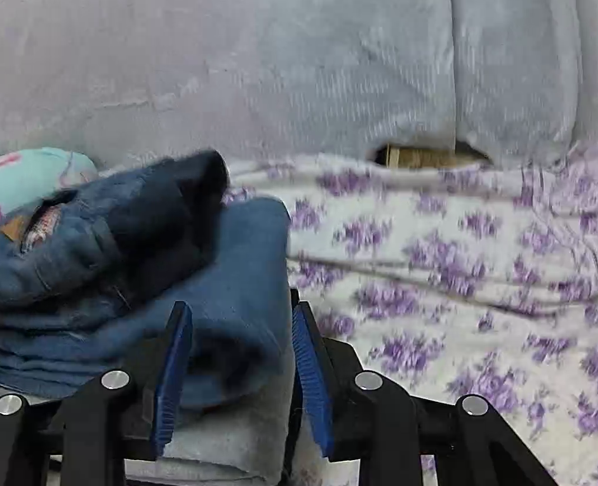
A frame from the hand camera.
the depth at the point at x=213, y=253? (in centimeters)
18.3
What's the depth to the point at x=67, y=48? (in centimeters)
47.2
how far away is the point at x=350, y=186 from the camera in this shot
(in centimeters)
45.1
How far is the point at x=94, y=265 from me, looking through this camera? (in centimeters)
15.0
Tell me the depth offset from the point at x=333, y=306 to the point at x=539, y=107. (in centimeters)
9.0
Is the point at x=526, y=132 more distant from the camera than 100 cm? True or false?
false
